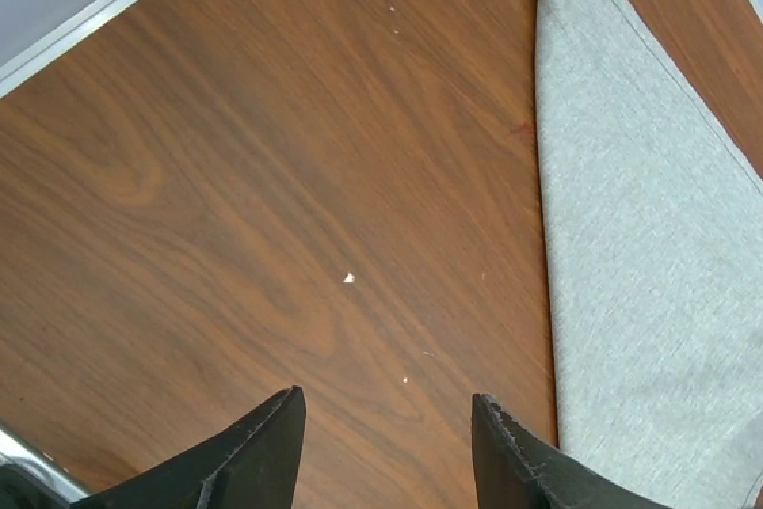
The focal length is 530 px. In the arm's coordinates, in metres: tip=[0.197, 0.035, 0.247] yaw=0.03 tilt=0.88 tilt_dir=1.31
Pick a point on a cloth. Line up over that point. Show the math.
Cloth: at (694, 299)
Where the gripper would land: (287, 345)
Offset right in the image ≈ 0.378 m
Offset up in the image ≈ 0.038 m
Image right, in the arm's axes = (cos(yaw), sin(yaw)) = (cos(0.03), sin(0.03)) = (1.000, 0.030)
Image up, in the arm's axes = (-sin(yaw), cos(yaw)) = (-0.030, 1.000)
Move = offset right × image right + offset up × image up = 0.378 × (1.000, 0.030) + 0.038 × (-0.030, 1.000) = (0.377, 0.049) m
New position = tip + move = (0.197, 0.035) + (0.377, 0.049) = (0.574, 0.084) m
Distance to move = √(0.377² + 0.049²) = 0.380 m
Lined up already (within 0.02 m)? 0.380 ≥ 0.02, so no
